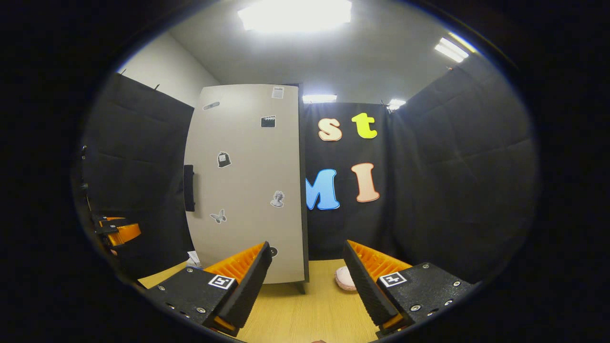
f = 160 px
How far back from the lens is pixel (371, 166)? No need to be exact. -> 101 cm
Please tell me whether pixel (312, 238) or pixel (200, 244) is farther from the camera. -> pixel (312, 238)
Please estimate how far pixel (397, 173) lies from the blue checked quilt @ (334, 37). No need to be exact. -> There isn't a blue checked quilt in this view.
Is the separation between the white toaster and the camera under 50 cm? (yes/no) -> I'd need a view that shows the white toaster, and this one doesn't.
